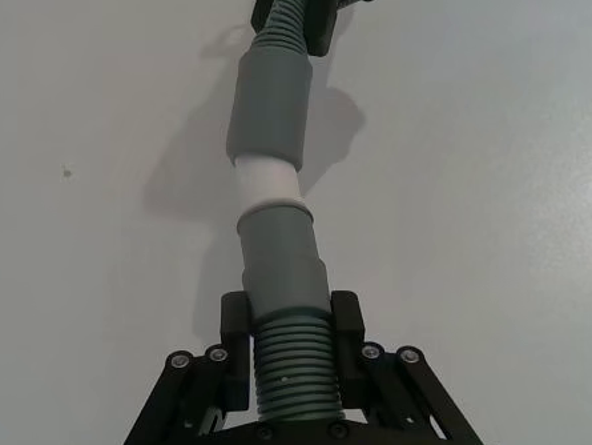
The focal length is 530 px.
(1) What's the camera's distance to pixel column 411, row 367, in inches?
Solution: Around 5.5 in
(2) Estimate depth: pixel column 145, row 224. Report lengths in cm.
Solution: Around 28.0 cm
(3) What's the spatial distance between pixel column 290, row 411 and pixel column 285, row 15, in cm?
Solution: Around 13.4 cm
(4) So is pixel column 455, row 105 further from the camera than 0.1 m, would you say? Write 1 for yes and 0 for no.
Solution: 1
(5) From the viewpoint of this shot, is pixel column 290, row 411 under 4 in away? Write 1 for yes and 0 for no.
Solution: 0
